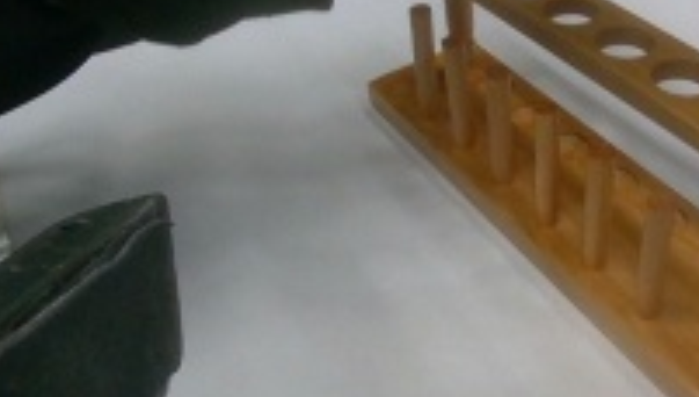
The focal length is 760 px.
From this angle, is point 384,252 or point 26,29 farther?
point 384,252

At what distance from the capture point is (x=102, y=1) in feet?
0.896

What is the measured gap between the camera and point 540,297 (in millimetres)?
300

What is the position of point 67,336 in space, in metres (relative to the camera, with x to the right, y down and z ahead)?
(-0.024, 0.012, 0.072)

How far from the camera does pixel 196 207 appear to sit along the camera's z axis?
373 mm

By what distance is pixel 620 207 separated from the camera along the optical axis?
0.306m

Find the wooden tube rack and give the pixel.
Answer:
[634,269]

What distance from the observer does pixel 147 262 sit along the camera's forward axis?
0.278ft

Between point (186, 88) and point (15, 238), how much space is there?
12.7cm

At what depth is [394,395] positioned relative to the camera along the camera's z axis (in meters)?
0.279

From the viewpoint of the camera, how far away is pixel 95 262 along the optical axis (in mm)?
77

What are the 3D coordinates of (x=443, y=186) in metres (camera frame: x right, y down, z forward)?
(0.046, -0.006, 0.358)

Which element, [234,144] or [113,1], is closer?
[113,1]

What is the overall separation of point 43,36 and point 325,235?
0.136 m

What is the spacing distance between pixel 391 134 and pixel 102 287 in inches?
12.73

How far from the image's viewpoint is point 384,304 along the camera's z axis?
312 millimetres

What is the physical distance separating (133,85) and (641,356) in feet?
1.072

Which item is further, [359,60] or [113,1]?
[359,60]
